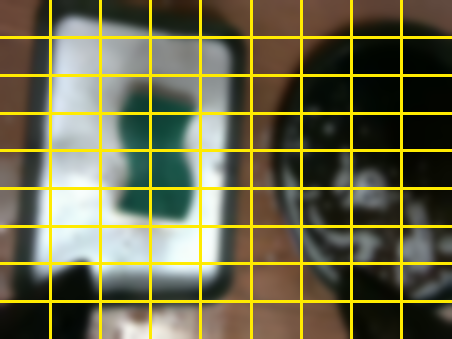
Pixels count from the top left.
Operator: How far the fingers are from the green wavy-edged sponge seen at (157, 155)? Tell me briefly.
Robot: Around 203 mm to the green wavy-edged sponge seen at (157, 155).
